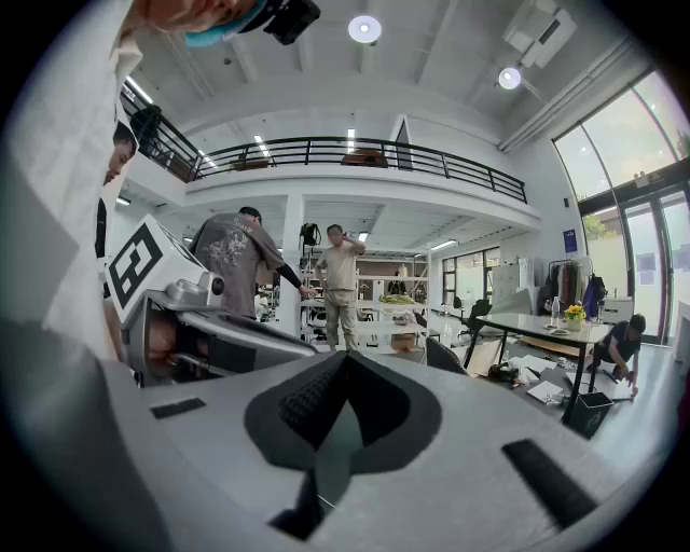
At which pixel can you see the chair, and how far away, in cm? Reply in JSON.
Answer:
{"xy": [444, 356], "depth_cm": 56.3}

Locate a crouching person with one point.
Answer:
(623, 340)

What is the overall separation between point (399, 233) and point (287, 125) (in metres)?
4.54

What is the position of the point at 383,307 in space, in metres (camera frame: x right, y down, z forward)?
(0.566, 0.569, 2.424)

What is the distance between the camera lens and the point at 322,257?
2.20m

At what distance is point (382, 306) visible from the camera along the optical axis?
7.951ft

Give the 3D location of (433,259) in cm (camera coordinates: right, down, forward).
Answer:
(410.6, -53.7, 707.7)

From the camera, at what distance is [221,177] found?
227.3cm

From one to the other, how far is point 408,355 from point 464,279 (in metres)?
5.30

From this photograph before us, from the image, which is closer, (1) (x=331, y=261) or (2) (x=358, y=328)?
(1) (x=331, y=261)

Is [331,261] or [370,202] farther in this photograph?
[370,202]

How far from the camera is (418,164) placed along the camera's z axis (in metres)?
2.74

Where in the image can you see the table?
(539, 321)

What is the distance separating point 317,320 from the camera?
2354 mm

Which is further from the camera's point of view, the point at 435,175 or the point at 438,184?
the point at 435,175

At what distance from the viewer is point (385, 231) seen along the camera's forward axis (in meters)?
4.67

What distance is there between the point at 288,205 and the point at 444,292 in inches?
293.44

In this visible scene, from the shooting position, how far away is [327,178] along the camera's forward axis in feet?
7.78

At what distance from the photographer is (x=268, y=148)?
2904 mm

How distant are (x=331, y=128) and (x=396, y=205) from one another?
3.35 meters
